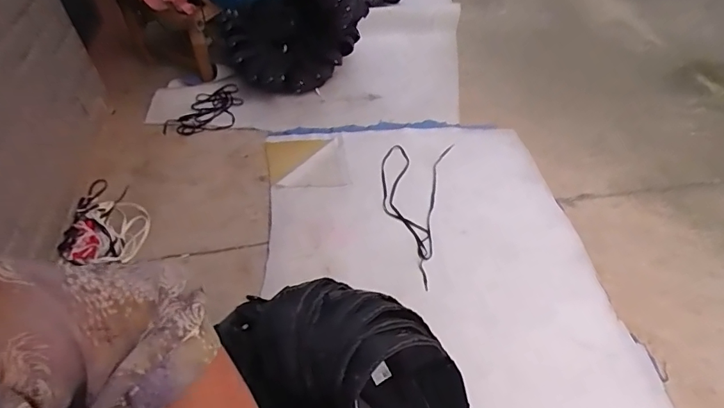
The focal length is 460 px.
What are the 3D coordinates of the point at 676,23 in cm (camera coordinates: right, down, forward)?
(130.5, -75.0, 191.3)

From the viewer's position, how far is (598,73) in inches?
70.33

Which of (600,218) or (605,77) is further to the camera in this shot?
(605,77)

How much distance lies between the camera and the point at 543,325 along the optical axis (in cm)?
96.9

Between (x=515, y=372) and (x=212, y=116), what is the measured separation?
1154 millimetres

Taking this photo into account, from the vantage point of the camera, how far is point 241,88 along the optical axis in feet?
4.961

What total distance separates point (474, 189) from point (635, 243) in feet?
1.338

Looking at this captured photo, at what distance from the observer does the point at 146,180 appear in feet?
4.300

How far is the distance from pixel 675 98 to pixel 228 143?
1.565 metres

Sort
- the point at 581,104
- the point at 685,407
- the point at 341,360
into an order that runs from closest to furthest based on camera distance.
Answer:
the point at 341,360
the point at 685,407
the point at 581,104

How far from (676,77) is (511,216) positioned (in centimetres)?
112.4

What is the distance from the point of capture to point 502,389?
0.956 meters

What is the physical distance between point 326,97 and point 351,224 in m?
0.560

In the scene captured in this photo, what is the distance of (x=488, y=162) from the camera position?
4.245 feet

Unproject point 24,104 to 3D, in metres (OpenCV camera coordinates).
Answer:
(-0.727, -0.213, 0.975)

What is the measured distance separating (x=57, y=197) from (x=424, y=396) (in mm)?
1078

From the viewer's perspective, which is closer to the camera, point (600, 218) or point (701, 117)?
point (600, 218)

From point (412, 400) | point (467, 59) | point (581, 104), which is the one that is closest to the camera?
point (412, 400)

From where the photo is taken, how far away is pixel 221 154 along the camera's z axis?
4.477 feet

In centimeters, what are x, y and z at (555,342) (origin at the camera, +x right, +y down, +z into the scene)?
(40.4, 28.9, 95.8)

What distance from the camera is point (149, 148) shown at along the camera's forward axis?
1431 mm

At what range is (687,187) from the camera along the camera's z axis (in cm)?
129.8
